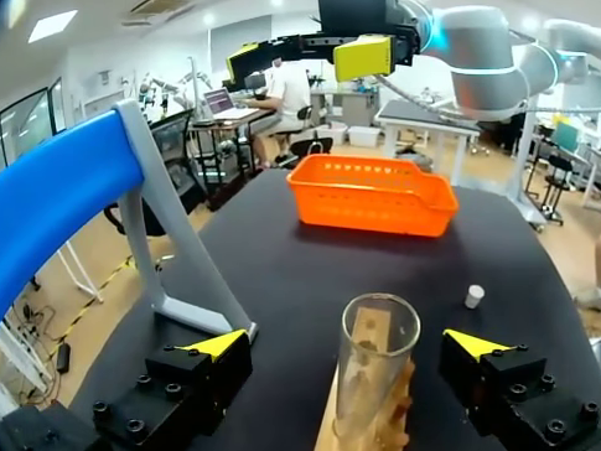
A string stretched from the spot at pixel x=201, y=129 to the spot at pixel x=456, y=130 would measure 173 cm.
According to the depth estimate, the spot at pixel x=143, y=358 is 26 cm from the camera.
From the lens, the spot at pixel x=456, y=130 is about 137 cm away.
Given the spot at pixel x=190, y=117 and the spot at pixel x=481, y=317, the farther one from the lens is the spot at pixel x=190, y=117.
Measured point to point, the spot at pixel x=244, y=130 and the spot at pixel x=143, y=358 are 235 cm apart.
